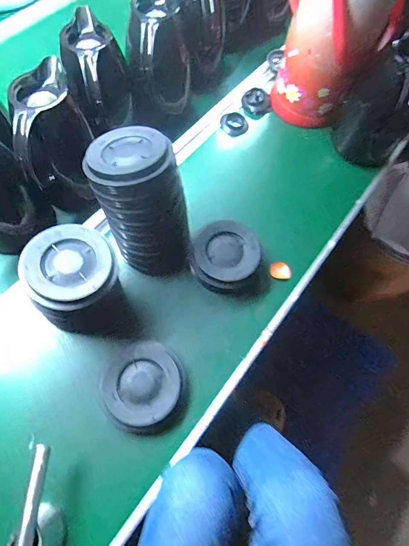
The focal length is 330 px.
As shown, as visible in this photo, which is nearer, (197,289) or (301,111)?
(197,289)

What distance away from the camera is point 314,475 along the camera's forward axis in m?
0.395

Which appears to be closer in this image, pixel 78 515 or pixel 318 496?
pixel 318 496

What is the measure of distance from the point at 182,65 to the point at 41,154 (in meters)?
0.322

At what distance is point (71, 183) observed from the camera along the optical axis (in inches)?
21.78

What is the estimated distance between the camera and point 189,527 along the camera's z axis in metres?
0.358

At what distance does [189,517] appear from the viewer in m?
0.362

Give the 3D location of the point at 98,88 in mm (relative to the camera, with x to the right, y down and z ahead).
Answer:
(-160, -277, 500)

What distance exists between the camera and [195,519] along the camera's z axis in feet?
1.188

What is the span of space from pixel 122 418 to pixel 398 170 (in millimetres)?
1194

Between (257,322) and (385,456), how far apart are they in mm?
1297

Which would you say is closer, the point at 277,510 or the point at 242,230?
the point at 277,510

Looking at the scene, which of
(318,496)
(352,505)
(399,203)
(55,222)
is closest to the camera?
(318,496)

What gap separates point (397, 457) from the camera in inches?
54.25

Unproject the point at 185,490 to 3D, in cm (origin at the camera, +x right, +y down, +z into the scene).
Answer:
(-2.1, 24.5, 37.4)

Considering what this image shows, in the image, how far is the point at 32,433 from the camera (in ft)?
1.542

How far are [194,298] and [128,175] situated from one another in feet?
0.728

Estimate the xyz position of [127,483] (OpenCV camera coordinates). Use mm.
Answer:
(-107, 294, 464)

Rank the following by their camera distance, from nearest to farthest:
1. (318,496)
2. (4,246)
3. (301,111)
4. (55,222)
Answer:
(318,496) → (4,246) → (55,222) → (301,111)

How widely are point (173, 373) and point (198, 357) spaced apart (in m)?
0.059

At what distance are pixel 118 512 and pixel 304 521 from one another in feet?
0.818

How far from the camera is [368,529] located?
1356 mm

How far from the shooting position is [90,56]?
1.592 feet
